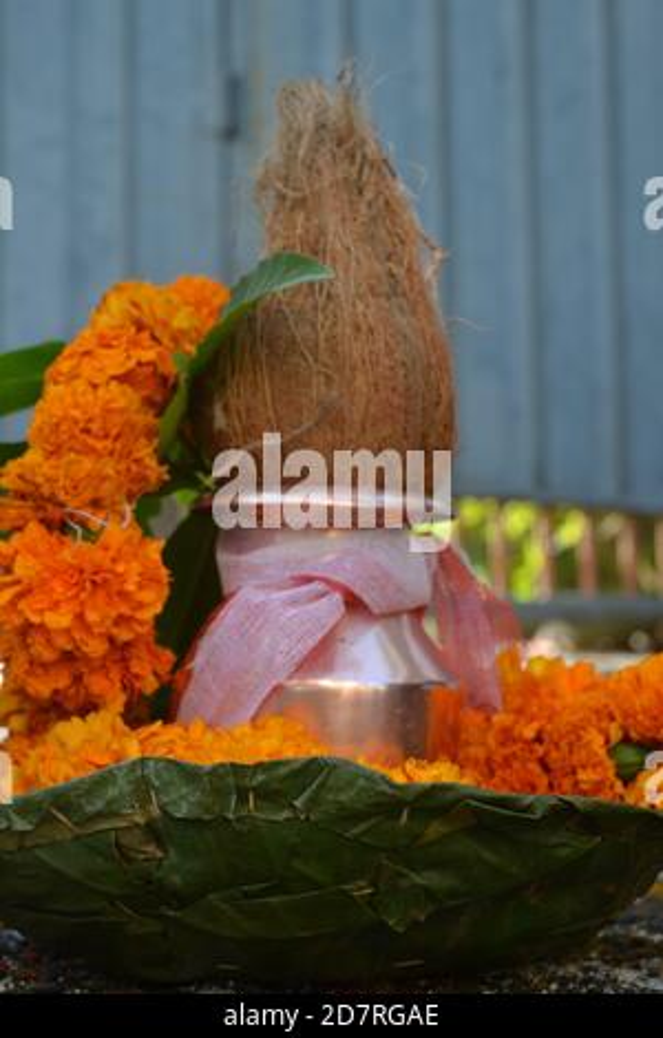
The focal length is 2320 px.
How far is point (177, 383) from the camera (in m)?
1.067
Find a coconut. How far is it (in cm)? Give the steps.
Location: (350, 316)
Edge pixels: (328, 462), (345, 78)
Size in the image = √((345 − 328)² + (462 − 78)²) = 384 px
Real size ≈ 17.2 cm
Distance = focal length × real size / size in the image = 2320 × 17.2 / 384 = 103.9 cm
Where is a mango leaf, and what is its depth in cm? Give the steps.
Location: (237, 310)
Edge pixels: (160, 449), (297, 255)
Size in the image = √((297 − 160)² + (449 − 255)²) = 237 px
Real size ≈ 10.4 cm
Distance = focal length × real size / size in the image = 2320 × 10.4 / 237 = 101.8 cm
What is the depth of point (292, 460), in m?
1.018
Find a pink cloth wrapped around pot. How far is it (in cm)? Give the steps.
Location: (314, 606)
Edge pixels: (200, 637), (496, 597)
Size in the image = √((496 − 200)² + (637 − 597)²) = 299 px
Real size ≈ 13.1 cm
Distance = focal length × real size / size in the image = 2320 × 13.1 / 299 = 101.6 cm
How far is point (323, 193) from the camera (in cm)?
106.0
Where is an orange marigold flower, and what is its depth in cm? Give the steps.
Location: (164, 310)
Edge pixels: (96, 312), (219, 310)
Size in the image = √((219 − 96)² + (312 − 310)²) = 123 px
Real size ≈ 5.7 cm
Distance = focal length × real size / size in the image = 2320 × 5.7 / 123 = 107.5 cm
